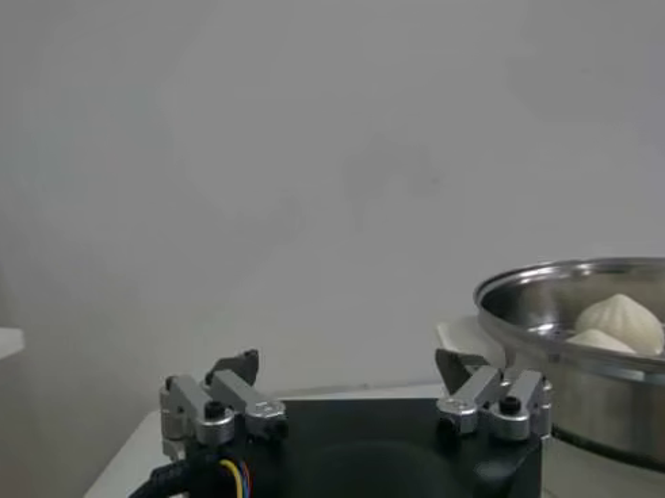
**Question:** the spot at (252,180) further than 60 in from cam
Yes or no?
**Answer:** no

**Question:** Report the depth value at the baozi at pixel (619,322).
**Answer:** I'd say 16.6 in.

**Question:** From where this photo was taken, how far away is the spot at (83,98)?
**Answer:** Maybe 25.3 in.

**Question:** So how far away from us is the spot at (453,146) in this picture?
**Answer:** I'd say 25.7 in.

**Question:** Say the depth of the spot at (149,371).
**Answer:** Around 28.5 in.

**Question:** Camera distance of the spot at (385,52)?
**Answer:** About 24.6 in.

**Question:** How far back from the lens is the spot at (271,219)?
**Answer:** Its depth is about 26.6 in.

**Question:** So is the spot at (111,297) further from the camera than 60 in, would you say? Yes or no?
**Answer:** no

